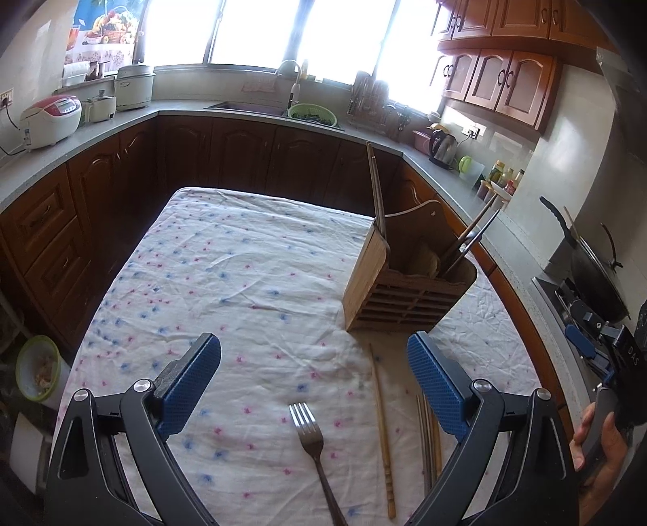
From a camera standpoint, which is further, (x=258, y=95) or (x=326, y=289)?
(x=258, y=95)

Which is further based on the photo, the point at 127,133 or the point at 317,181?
the point at 317,181

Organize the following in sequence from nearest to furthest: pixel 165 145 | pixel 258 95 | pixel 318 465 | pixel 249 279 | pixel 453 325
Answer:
pixel 318 465 < pixel 249 279 < pixel 453 325 < pixel 165 145 < pixel 258 95

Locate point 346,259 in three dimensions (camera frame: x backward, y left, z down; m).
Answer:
(-0.447, -0.064, -0.010)

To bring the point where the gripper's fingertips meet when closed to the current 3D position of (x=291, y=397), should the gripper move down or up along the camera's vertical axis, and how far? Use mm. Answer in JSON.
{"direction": "down", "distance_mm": 108}

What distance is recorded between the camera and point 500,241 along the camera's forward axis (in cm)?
65.0

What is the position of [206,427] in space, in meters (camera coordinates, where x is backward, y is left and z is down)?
(-0.193, 0.104, 0.160)

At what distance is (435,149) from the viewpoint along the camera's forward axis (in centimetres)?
128.7

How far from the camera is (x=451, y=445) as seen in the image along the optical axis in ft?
0.719

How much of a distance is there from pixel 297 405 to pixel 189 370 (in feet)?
0.634

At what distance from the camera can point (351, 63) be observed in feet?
4.700

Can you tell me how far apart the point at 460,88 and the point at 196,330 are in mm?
1749

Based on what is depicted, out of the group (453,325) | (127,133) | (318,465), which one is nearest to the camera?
(318,465)

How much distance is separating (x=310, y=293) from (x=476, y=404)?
1.016ft

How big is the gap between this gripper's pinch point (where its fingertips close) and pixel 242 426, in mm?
161

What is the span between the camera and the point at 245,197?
1.717 feet

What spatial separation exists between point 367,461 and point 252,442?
0.405 ft

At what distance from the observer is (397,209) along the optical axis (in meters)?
1.263

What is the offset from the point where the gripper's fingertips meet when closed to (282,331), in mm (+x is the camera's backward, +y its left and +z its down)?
(-175, 36, 48)

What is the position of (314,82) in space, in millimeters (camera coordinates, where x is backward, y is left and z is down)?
(-1403, -22, -1274)

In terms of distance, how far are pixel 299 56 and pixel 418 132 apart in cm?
106.0

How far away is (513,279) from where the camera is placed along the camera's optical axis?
1.658 ft

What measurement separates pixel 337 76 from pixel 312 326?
192.7cm

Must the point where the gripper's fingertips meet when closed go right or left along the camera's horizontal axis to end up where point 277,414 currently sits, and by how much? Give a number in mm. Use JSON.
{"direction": "left", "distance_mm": 35}

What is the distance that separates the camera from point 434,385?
8.3 centimetres

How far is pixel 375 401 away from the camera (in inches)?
10.19

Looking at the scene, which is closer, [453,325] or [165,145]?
[453,325]
